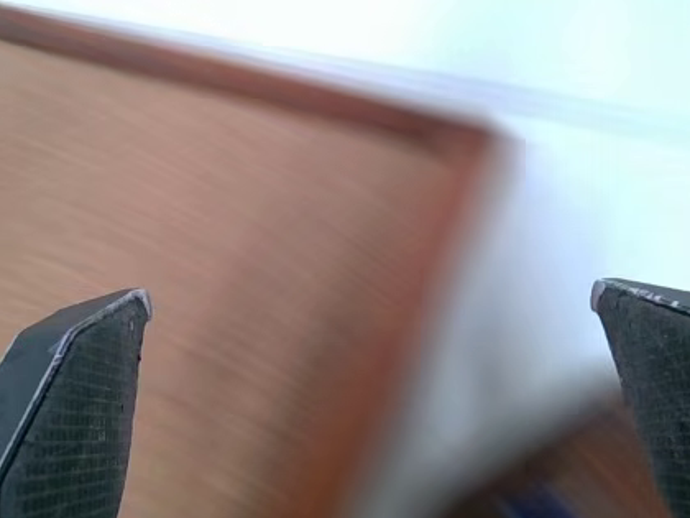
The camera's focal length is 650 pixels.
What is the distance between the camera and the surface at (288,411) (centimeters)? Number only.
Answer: 18.6
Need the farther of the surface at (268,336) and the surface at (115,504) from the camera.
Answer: surface at (268,336)
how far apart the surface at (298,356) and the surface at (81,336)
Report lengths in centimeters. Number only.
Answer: 12.5
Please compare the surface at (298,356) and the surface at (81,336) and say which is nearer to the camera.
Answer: surface at (81,336)
